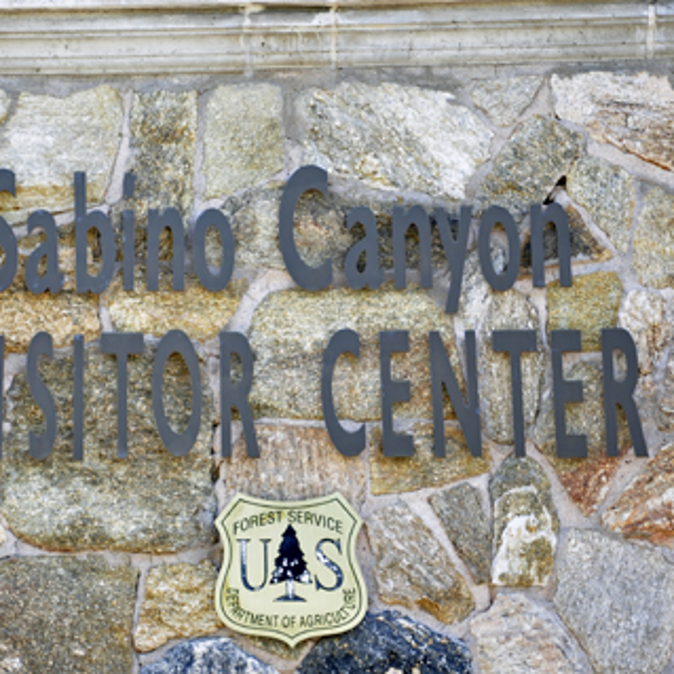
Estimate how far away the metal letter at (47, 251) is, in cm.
259.6
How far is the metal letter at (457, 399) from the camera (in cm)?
255.5
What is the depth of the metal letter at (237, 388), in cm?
254.3
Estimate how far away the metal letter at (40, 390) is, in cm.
253.1
